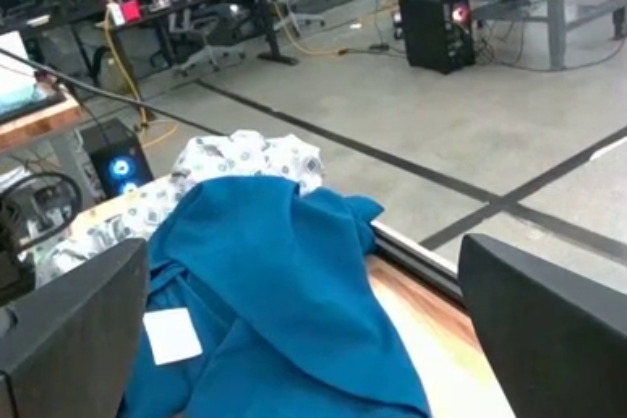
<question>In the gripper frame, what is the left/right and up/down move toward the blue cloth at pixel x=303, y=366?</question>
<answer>To center the blue cloth at pixel x=303, y=366 on the tool axis, the gripper moves 0.020 m right and 0.238 m down.</answer>
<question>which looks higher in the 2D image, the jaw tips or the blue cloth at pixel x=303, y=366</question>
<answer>The jaw tips are higher in the 2D image.</answer>
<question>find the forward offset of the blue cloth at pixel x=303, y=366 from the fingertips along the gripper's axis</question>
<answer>The forward distance from the fingertips along the tool axis to the blue cloth at pixel x=303, y=366 is 0.254 m.</answer>
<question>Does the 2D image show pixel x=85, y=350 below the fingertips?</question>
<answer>Yes.</answer>
